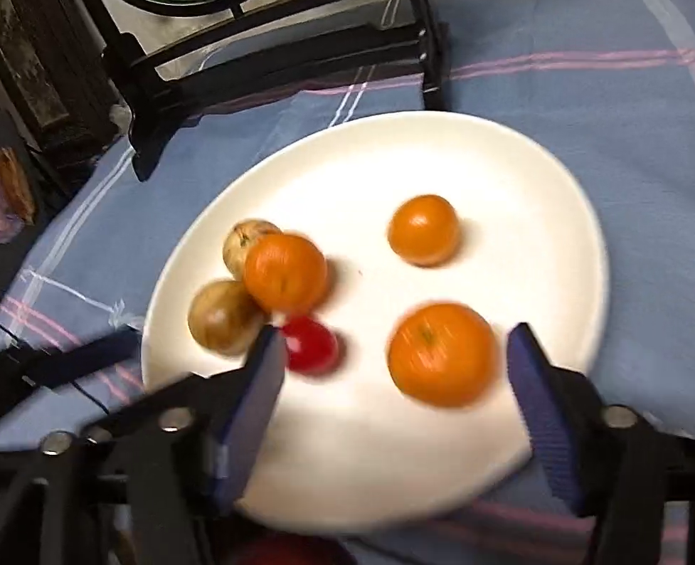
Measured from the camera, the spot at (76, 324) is 13.2 inches away.
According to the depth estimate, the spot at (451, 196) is 9.9 inches from the camera.
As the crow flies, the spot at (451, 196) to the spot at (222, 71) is 12.0 inches.
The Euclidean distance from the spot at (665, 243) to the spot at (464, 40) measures 11.2 inches.
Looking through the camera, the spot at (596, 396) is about 3.2 inches away.
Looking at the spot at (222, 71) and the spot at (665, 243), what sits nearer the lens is the spot at (665, 243).
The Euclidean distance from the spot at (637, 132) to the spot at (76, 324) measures 18.1 inches.
